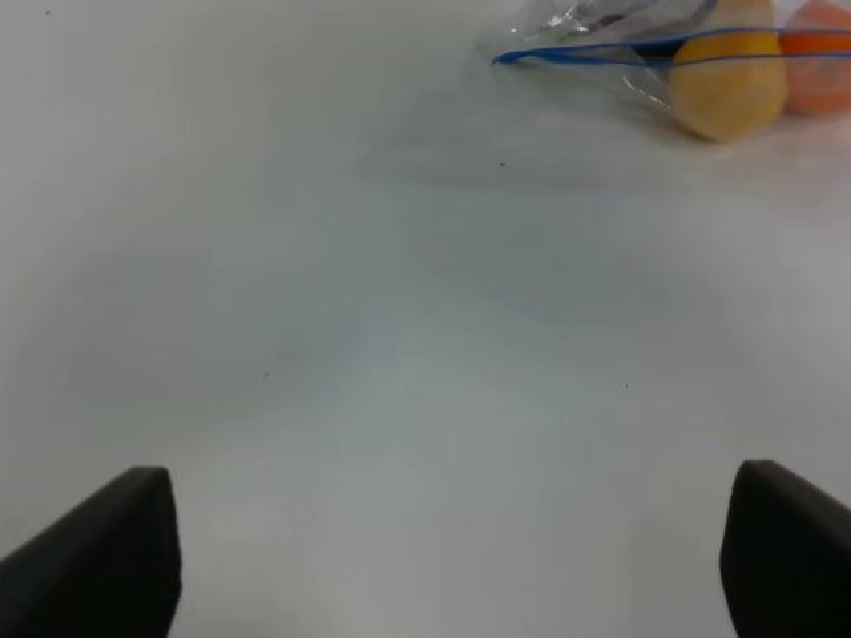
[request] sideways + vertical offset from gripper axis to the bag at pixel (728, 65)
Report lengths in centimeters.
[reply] Right: 15.8 cm; up: 3.2 cm.
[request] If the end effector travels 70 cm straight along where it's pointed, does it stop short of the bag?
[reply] No.
